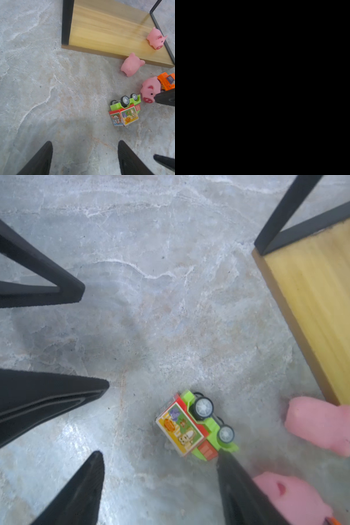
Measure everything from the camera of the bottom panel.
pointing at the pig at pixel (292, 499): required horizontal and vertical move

0.087m to the right, 0.050m down

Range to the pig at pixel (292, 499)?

0.126m

